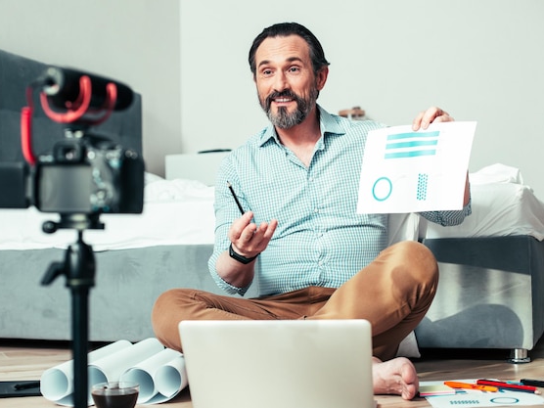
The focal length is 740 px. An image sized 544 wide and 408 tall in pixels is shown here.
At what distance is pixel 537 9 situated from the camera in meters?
3.88

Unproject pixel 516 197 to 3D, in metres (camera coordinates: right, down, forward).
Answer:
(0.69, -0.02, 2.11)

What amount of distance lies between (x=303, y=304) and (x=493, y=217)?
2.22ft

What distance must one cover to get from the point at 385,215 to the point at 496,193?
427mm

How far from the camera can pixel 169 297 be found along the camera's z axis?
1685mm

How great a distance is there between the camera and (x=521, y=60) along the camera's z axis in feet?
12.8

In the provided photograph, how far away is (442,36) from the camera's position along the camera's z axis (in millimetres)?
4069

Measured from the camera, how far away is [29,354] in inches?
93.7

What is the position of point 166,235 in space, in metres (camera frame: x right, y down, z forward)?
(-0.34, 0.10, 2.35)

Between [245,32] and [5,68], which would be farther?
[245,32]

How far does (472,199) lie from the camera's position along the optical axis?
2.12 m

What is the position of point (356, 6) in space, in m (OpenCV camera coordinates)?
(0.49, -1.14, 4.28)

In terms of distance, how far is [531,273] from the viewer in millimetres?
2034

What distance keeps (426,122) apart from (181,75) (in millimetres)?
3303

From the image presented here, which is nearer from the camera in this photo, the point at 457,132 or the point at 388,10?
the point at 457,132

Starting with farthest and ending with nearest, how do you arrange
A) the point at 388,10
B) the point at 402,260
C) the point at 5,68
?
the point at 388,10
the point at 5,68
the point at 402,260

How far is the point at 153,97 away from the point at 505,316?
2.87 meters

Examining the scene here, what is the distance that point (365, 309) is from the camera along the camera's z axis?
5.05ft

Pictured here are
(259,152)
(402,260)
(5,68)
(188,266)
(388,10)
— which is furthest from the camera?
(388,10)

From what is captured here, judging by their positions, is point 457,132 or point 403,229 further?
point 403,229

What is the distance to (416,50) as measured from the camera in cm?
412

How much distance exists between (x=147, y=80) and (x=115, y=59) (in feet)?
1.09

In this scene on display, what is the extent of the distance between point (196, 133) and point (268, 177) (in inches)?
112
